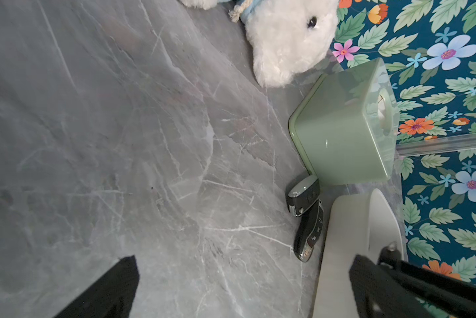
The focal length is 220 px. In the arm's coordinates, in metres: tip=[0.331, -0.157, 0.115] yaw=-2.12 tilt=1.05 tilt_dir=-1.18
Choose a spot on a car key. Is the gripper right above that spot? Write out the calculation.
Car key: pixel (309, 233)
Spot straight below the gripper: (150, 247)
Error right in the image ≈ 0.192 m
Error up in the image ≈ 0.000 m
Image right, in the arm's axes = (cos(yaw), sin(yaw)) = (cos(-2.12), sin(-2.12)) = (-0.522, -0.853)
Image up, in the arm's axes = (-sin(yaw), cos(yaw)) = (0.853, -0.522)
Move = error right × image right + error up × image up = 0.192 × (-0.522, -0.853) + 0.000 × (0.853, -0.522) = (-0.100, -0.164) m
Goal = tip + move = (0.331, -0.157) + (-0.100, -0.164) = (0.231, -0.321) m
Distance to move = √((-0.100)² + (-0.164)²) = 0.192 m
Lined up (within 0.02 m)? 0.192 ≥ 0.02, so no
